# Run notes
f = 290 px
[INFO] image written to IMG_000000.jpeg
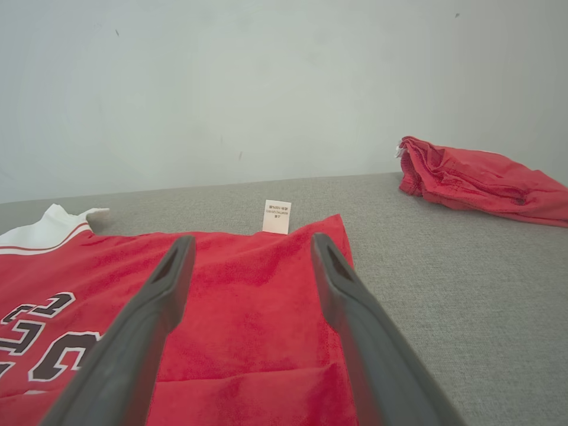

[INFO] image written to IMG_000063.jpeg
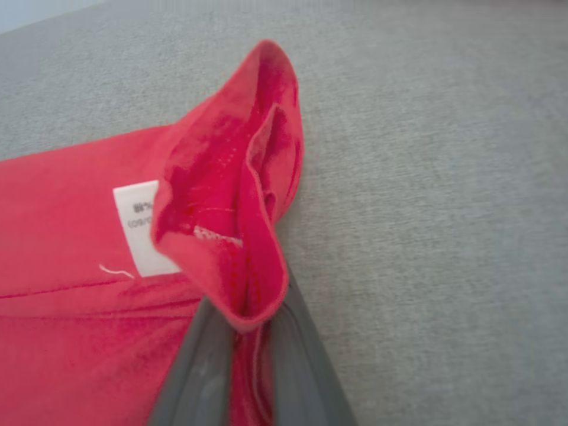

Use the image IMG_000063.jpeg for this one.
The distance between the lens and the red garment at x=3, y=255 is 11.8 cm.
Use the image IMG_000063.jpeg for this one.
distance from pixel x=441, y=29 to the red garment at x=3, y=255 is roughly 26.2 cm
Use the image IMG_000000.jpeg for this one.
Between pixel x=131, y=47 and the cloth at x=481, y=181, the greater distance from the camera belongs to pixel x=131, y=47.
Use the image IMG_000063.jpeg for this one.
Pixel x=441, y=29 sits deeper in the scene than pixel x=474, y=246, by 7.1 cm.
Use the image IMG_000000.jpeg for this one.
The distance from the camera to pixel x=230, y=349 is 18.6 cm.
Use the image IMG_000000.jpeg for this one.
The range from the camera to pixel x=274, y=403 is 14.6 cm.
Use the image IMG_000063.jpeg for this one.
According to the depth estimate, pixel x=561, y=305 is 9.9 cm from the camera.
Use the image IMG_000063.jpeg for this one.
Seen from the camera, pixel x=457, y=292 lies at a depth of 10.5 cm.
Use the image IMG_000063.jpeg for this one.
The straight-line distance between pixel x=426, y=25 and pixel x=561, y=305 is 17.0 cm.
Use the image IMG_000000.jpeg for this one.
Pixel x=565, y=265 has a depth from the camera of 24.8 cm.
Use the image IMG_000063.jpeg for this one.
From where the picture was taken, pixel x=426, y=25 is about 18.7 cm away.
